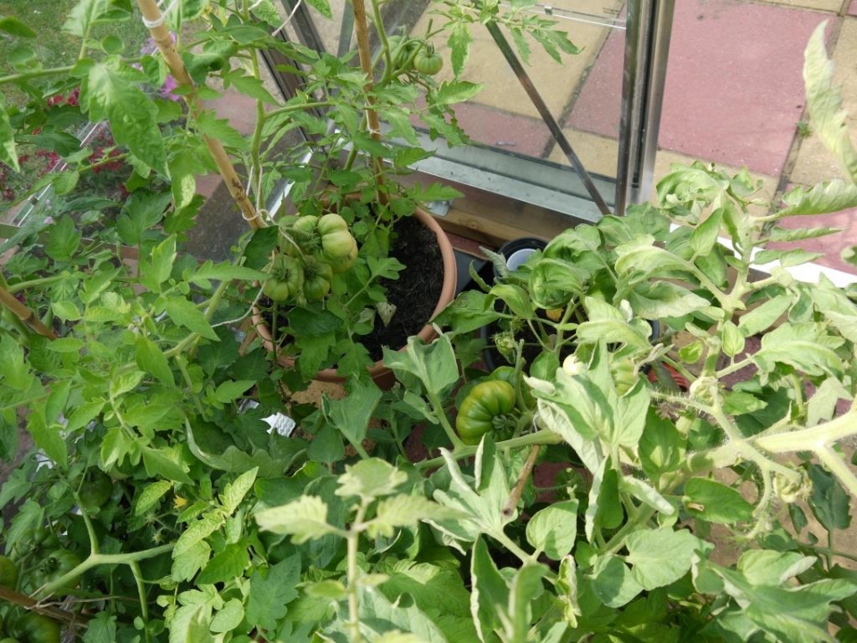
1. What's the range from the camera to the terracotta plant pot in cm? No need to be exact.
Estimated at 130 cm.
2. i need the depth for the plant stem at pixel (500, 445)
Report lengths in cm. No need to be exact.
The camera is 90 cm from the plant stem at pixel (500, 445).
3. Depth-wise, which is further back, the aluminium glazing bar at pixel (545, 116) or the green tomato at pixel (484, 410)?
The aluminium glazing bar is the farther one.
4. Is pixel (486, 219) nearer to the point the photo was taken from than pixel (470, 414)? Return a boolean.
false
5. What is the depth value of pixel (711, 274) in cm? No need to be exact.
Roughly 93 cm from the viewpoint.
6. distance from camera to pixel (551, 531) in cm? No need to be exact.
I'd estimate 79 cm.
7. Estimate, in the real 3D scene, the distance from the green tomato at pixel (484, 410) to the aluminium glazing bar at pixel (545, 116). Report lengths in cm. No need to be exact.
Roughly 62 cm.
